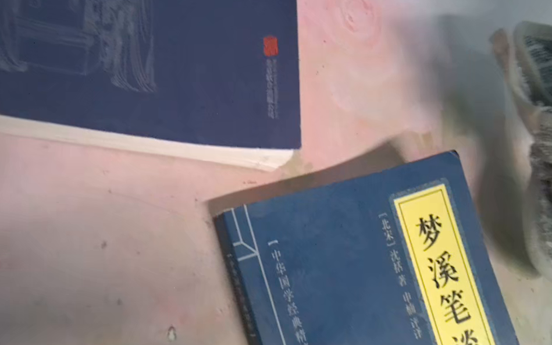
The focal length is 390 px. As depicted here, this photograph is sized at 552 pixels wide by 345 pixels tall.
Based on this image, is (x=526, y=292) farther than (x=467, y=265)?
Yes

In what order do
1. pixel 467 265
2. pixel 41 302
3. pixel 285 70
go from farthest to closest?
pixel 467 265 → pixel 285 70 → pixel 41 302

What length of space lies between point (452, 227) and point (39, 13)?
0.609 ft

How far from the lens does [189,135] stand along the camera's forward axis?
143 mm

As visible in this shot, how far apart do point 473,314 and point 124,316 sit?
15.5cm

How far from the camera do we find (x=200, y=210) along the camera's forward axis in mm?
149

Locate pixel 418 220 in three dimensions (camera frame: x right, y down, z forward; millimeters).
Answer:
(66, 22, 185)

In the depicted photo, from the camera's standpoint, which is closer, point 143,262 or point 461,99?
point 143,262

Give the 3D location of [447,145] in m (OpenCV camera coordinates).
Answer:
(0.104, -0.013, 0.248)

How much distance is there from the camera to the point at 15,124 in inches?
4.67

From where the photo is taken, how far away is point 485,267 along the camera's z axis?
0.622 ft

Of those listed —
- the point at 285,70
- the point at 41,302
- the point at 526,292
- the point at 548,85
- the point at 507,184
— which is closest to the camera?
the point at 41,302

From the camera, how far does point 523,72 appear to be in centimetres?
22.0

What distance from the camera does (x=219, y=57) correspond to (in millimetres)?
154

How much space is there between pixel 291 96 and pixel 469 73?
17.9 cm

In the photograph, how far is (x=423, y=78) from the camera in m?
0.253

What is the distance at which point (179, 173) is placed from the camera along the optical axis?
149mm

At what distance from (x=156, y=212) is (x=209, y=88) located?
0.155 ft

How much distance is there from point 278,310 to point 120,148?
8.0 centimetres

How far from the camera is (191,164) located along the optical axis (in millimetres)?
153

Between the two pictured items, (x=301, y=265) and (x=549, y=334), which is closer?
(x=301, y=265)

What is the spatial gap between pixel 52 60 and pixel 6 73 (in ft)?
0.045

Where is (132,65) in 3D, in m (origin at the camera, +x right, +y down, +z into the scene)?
(-0.050, -0.034, 0.140)
